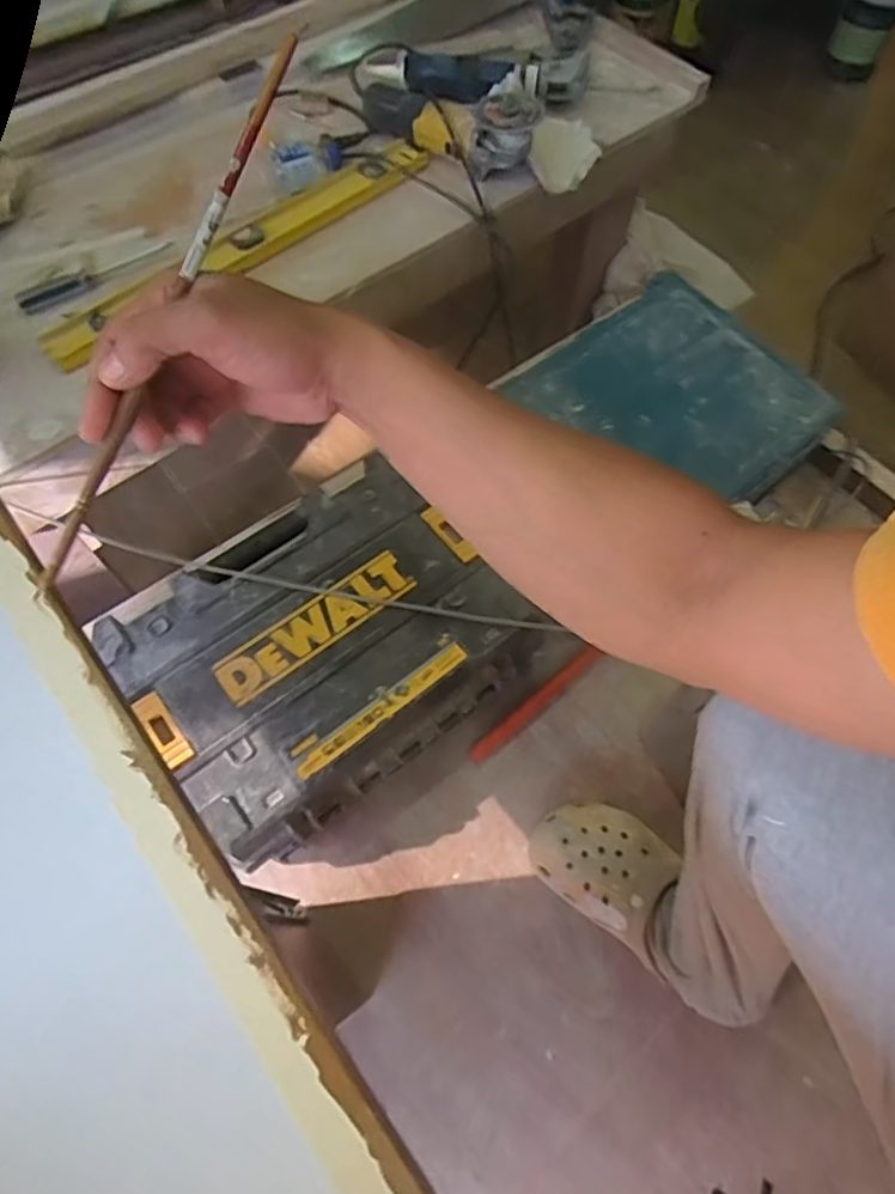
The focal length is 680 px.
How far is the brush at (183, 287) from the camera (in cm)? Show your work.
Edges: (295, 33), (45, 592)
Real size across the view ~ 30.5 cm
Apparent size = sqrt((295 - 45)**2 + (592 - 33)**2) = 612 px
Distance from the camera = focal length * real size / apparent size = 680 * 30.5 / 612 = 33.9 cm
